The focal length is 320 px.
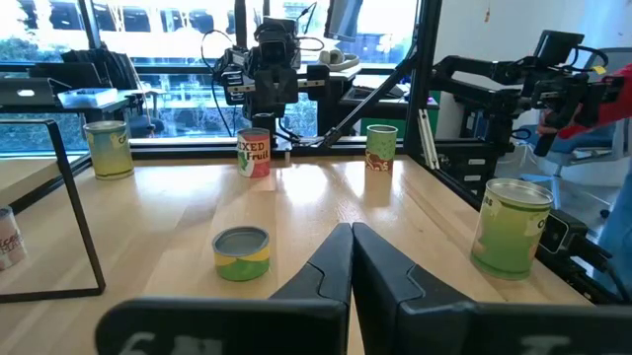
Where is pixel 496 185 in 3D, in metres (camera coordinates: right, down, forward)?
(0.206, 0.006, 0.369)

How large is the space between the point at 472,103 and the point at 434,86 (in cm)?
18.1

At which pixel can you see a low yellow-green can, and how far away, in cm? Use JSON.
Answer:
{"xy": [242, 253], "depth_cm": 36.6}

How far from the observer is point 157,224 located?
46.5 cm

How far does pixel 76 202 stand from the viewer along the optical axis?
0.953 feet

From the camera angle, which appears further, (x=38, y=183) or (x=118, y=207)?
(x=118, y=207)

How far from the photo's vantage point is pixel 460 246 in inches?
16.93

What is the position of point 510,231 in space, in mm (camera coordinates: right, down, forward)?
(210, 55, 348)

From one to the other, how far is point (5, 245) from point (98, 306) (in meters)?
0.153

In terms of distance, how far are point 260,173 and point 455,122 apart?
10.601ft

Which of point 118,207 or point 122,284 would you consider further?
point 118,207

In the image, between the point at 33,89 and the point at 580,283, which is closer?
the point at 580,283

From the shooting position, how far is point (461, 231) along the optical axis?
466 millimetres

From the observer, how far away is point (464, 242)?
1.438 ft

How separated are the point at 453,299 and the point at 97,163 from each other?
70.3cm

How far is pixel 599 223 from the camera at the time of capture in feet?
7.506

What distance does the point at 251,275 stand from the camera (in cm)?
35.5

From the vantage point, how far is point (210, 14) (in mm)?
2781
